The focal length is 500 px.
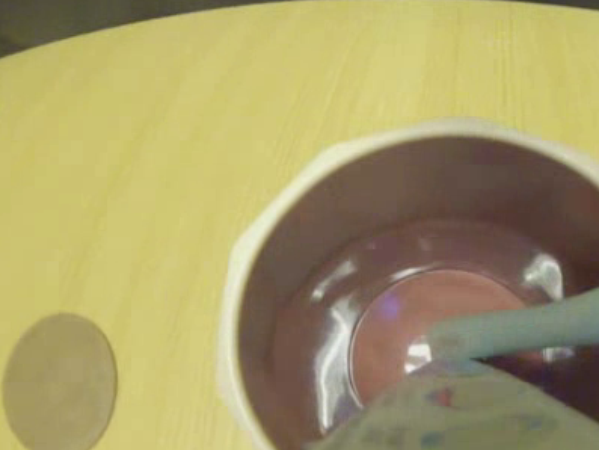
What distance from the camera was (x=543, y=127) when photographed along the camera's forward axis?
23.5 cm

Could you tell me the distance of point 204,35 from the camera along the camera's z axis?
0.363 m

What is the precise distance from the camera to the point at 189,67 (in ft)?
1.103

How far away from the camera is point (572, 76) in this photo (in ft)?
0.845

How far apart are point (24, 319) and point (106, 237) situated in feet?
0.227

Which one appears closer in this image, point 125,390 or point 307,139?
point 125,390

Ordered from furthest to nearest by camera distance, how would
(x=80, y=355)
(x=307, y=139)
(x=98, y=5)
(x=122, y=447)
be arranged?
(x=98, y=5)
(x=307, y=139)
(x=80, y=355)
(x=122, y=447)

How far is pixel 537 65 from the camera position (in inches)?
10.57

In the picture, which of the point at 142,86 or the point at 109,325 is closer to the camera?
the point at 109,325

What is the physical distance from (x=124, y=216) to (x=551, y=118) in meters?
0.236

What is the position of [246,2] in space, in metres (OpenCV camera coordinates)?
(-0.061, -0.229, 0.413)

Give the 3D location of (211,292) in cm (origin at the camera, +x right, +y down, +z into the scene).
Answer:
(-4.0, 3.2, 21.8)

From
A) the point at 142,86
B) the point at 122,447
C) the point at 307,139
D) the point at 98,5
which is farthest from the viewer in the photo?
the point at 98,5

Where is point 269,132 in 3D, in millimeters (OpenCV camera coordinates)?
(-18, -58, 272)

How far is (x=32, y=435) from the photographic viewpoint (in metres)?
0.198

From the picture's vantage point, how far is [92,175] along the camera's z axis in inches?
11.38

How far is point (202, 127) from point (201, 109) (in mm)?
20

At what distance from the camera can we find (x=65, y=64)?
405 mm

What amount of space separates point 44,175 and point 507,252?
298mm

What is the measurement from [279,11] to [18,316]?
30.0 cm

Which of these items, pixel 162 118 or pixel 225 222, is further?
pixel 162 118

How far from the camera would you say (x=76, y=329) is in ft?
0.740

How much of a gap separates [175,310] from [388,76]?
189mm
